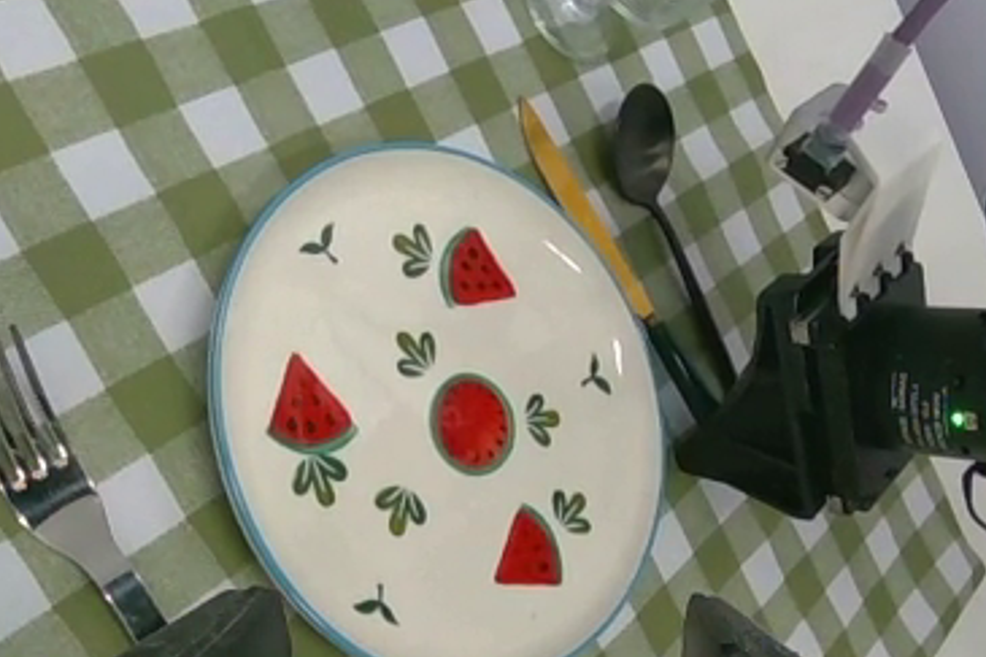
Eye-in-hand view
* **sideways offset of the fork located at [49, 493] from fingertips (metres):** 0.135 to the left
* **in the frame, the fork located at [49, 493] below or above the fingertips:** above
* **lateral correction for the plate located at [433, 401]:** left
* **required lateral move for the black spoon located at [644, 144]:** right
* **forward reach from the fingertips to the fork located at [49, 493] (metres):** 0.114
